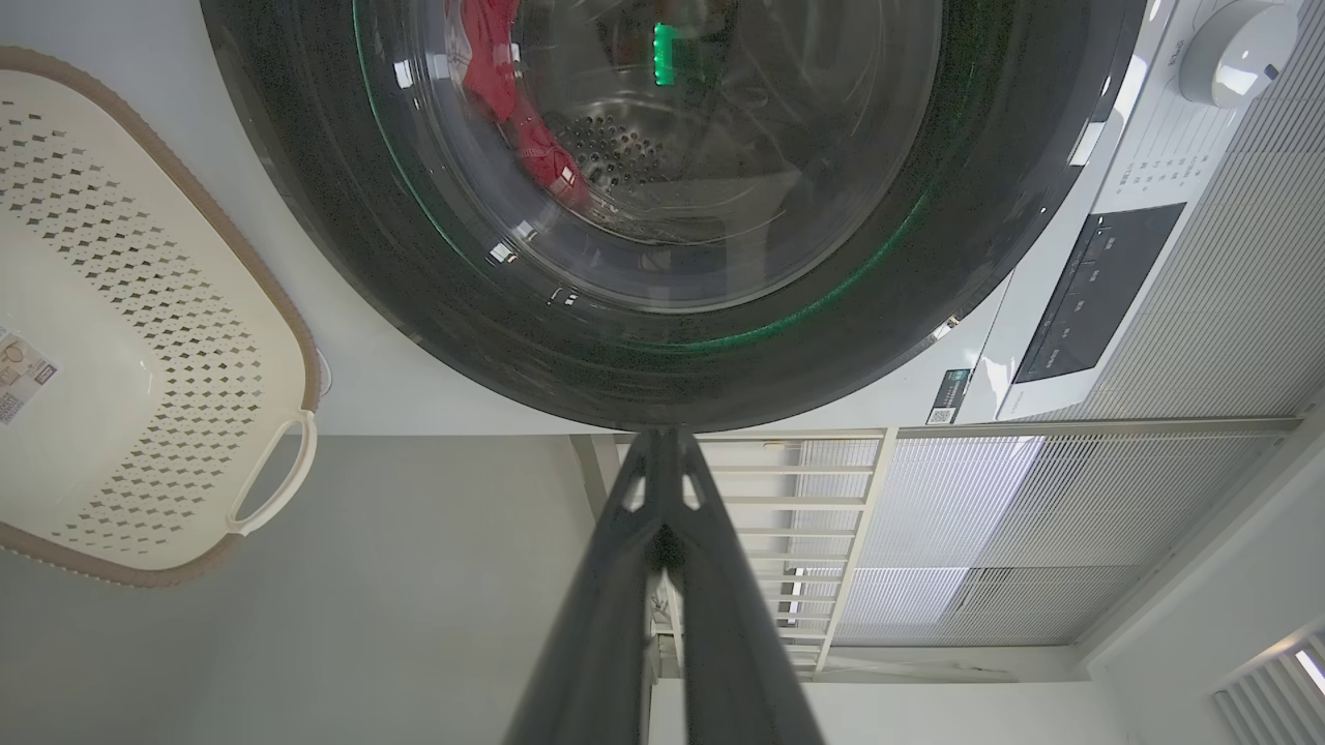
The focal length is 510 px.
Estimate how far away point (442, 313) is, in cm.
37.3
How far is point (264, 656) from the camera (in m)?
0.547
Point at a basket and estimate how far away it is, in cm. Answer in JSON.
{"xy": [208, 341], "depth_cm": 42.3}
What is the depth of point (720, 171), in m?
0.388
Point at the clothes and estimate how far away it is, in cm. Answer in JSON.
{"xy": [496, 62], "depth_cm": 35.4}
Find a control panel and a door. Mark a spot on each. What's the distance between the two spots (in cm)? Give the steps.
Control panel: at (1096, 289), depth: about 38.9 cm
Door: at (342, 260), depth: about 34.7 cm
Difference in the image plane: about 56.8 cm
Depth difference = 38.9 - 34.7 = 4.2 cm
Straight-line distance = sqrt(difference in the image plane^2 + depth difference^2) = sqrt(56.8^2 + 4.2^2) = 57.0 cm
